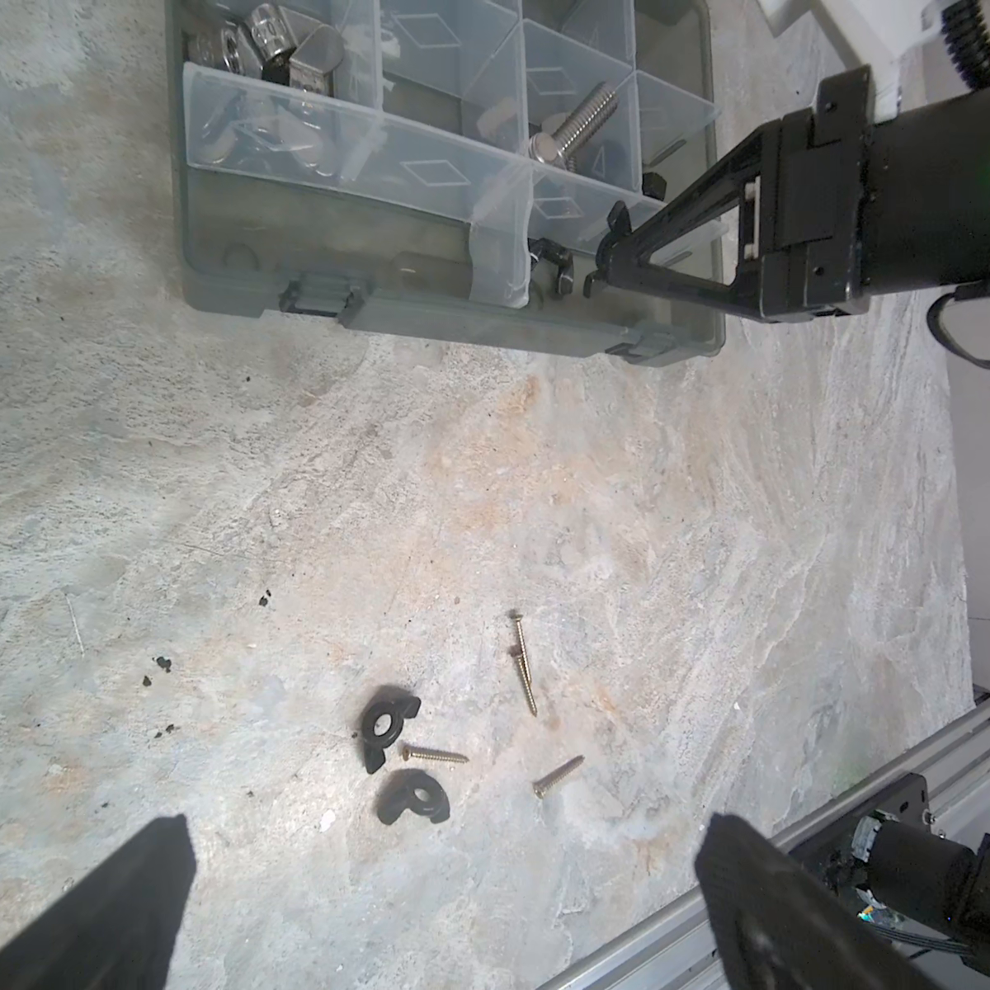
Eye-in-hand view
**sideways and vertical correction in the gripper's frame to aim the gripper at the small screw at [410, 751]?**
left by 0.6 inches; down by 5.2 inches

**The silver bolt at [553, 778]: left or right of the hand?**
right

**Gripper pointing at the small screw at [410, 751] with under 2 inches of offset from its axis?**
no

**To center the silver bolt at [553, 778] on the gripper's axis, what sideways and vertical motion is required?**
right by 2.6 inches; down by 7.0 inches

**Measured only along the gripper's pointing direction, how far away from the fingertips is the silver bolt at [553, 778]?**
6.5 inches

